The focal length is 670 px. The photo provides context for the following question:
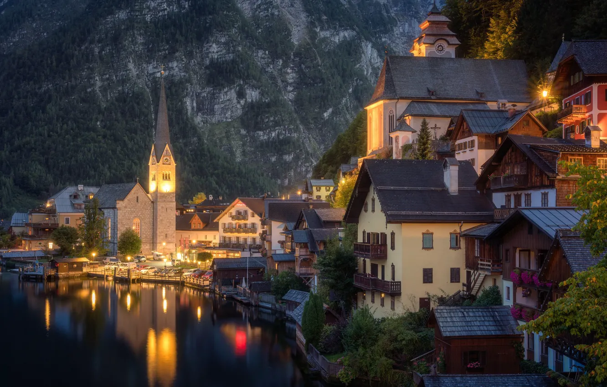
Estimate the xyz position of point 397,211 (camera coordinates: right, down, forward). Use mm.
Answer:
(5082, 1002, 36281)

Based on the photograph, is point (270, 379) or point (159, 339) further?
point (159, 339)

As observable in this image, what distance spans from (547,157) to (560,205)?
2.64 m

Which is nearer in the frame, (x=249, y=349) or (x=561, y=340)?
(x=561, y=340)

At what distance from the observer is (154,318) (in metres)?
57.6

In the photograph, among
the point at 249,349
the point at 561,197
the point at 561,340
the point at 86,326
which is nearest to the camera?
the point at 561,340

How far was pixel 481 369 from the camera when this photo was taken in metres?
27.5

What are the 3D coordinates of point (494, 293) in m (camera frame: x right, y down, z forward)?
(9.23, 4.87, 32.38)

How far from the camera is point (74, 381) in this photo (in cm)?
3812

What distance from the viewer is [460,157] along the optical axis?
1961 inches

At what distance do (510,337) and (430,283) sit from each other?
9.04m

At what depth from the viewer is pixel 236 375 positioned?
3903 cm

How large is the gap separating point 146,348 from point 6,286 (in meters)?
39.6

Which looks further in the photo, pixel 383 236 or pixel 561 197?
pixel 383 236

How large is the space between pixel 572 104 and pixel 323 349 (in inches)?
984

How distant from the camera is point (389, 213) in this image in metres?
36.1

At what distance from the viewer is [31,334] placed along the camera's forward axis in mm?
51125

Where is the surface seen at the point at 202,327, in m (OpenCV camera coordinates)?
(-8.09, 10.67, 53.34)

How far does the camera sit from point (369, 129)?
7844 cm

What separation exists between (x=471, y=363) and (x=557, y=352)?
11.8ft

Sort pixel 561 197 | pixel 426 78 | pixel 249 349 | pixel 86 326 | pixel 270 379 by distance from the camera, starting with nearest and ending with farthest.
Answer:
pixel 561 197 < pixel 270 379 < pixel 249 349 < pixel 86 326 < pixel 426 78

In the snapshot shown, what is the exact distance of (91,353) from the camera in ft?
149

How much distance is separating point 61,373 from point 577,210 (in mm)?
32811
